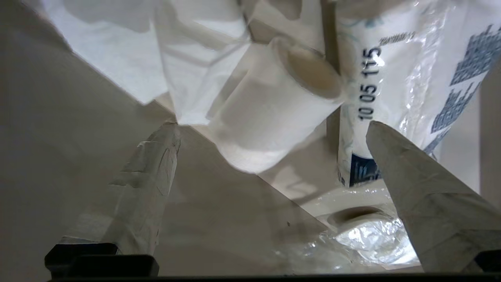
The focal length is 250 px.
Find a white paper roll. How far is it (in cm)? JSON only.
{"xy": [286, 96], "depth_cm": 16.2}
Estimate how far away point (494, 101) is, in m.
0.239
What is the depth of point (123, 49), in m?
0.170
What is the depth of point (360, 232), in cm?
41.2
